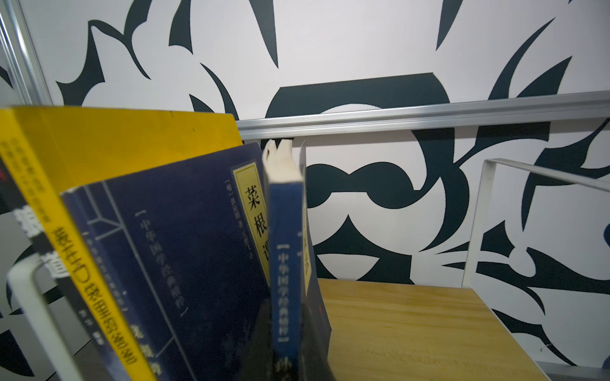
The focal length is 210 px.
1. After applying np.flipud to the image, which would appear lower, the yellow book located at (64, 147) or the navy book located at (172, 225)?
The yellow book.
2. If the image were rotated by two quarter turns, would the yellow book located at (64, 147) sit on the left or right?
Right.
3. Suppose the yellow book located at (64, 147) gets flicked horizontally so it crosses the whole picture before leaving. Does it go left or right?
Right.
